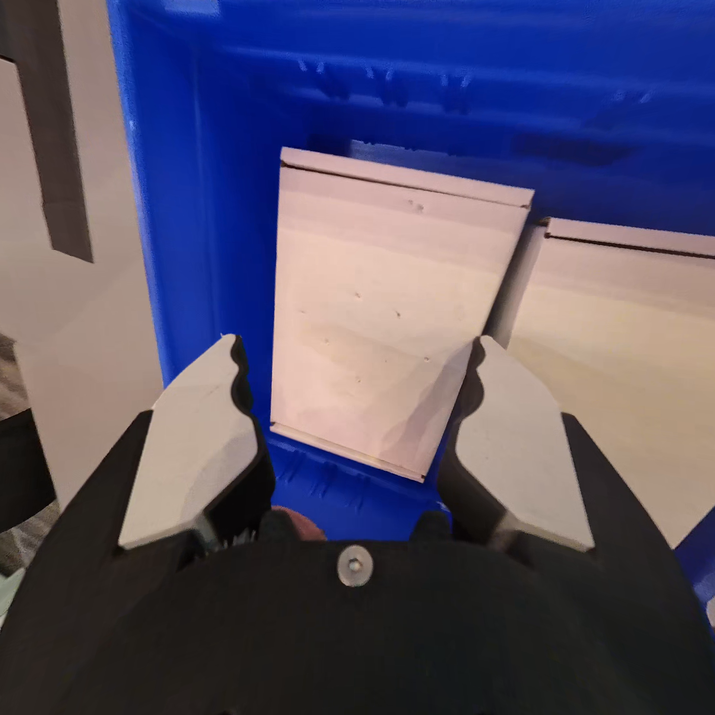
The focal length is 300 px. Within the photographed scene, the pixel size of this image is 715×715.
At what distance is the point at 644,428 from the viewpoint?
131 millimetres

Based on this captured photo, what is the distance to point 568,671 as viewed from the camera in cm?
3.9

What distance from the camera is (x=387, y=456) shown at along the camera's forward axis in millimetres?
180

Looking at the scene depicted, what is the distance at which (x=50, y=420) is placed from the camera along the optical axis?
41.4 centimetres

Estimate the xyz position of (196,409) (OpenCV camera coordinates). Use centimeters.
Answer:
(-4.6, 1.5, 8.5)

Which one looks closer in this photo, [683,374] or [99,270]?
[683,374]

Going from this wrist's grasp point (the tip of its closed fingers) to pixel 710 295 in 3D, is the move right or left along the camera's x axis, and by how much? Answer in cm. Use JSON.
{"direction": "right", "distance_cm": 12.6}

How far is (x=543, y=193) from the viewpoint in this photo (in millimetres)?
150

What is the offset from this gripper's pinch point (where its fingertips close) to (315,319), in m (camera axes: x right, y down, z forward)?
(-0.022, -0.009, 0.015)

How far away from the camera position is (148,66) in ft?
0.312

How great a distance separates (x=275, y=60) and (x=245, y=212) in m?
0.063

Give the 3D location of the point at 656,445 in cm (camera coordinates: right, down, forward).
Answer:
(13.2, 3.9, 13.2)

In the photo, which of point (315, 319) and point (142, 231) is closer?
point (142, 231)

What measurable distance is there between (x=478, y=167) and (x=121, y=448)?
7.39 inches

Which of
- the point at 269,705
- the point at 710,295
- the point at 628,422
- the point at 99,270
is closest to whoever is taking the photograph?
the point at 269,705

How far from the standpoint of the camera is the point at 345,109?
0.129 m

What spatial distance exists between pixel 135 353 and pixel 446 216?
318 millimetres

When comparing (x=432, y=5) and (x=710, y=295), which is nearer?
(x=432, y=5)

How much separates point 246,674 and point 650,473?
0.180m

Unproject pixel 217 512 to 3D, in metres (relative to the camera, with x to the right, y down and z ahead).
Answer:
(-0.029, 0.032, 0.062)

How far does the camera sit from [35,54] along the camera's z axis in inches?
8.07

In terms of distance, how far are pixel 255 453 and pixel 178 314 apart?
95 millimetres

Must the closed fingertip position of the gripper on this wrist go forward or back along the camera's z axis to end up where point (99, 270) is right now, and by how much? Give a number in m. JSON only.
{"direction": "forward", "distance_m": 0.126}

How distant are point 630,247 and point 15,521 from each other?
1265 millimetres

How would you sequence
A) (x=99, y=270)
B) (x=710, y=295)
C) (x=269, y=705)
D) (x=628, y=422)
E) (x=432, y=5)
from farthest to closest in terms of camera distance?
(x=99, y=270)
(x=628, y=422)
(x=710, y=295)
(x=432, y=5)
(x=269, y=705)

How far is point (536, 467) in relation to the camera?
0.069 m

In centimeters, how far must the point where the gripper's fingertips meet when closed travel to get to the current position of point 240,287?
7.3
